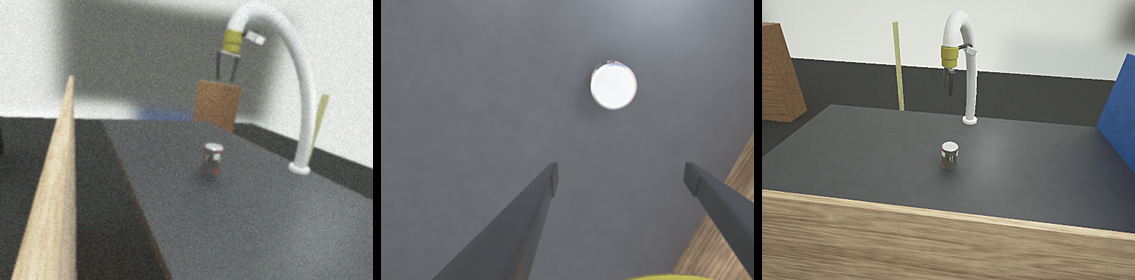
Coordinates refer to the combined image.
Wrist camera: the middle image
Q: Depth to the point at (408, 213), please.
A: Approximately 26.0 inches
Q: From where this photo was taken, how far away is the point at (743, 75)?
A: Approximately 18.1 inches
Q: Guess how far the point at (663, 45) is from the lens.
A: Approximately 18.0 inches
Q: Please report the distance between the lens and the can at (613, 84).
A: Approximately 15.2 inches
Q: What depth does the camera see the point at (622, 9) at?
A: Approximately 17.5 inches
